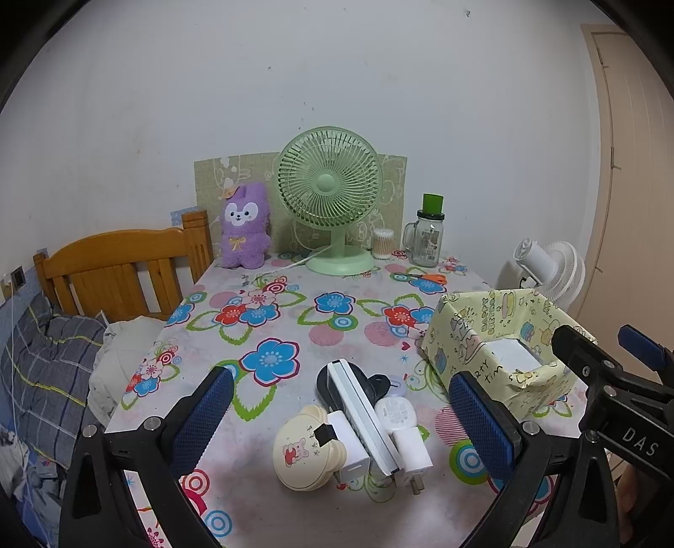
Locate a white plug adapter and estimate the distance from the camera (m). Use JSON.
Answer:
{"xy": [410, 452], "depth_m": 0.185}

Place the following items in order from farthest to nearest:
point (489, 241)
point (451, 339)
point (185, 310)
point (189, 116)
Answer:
1. point (489, 241)
2. point (189, 116)
3. point (185, 310)
4. point (451, 339)

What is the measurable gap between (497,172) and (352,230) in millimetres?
540

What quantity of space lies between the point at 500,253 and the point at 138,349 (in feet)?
3.68

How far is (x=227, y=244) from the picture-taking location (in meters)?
0.59

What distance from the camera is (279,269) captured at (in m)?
0.61

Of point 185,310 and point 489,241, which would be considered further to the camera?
point 489,241

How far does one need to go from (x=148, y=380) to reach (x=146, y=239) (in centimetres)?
52.8

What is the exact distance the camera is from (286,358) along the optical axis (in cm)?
34.3

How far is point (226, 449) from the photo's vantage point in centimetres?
21.2

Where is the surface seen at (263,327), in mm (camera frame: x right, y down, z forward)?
(-125, 54, 407)

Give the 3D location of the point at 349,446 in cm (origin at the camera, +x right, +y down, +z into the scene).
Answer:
(0.8, 12.5, 18.7)

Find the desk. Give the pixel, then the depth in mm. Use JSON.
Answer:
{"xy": [294, 324], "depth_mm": 417}

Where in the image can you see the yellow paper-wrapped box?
(501, 358)

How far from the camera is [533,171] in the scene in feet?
2.22

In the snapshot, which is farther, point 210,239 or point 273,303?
point 210,239

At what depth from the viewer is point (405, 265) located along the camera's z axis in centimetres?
65.1

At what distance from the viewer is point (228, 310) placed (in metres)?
0.45

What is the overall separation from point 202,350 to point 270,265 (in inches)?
13.23

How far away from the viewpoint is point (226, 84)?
0.47 m

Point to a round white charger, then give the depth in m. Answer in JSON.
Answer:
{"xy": [394, 412], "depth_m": 0.244}
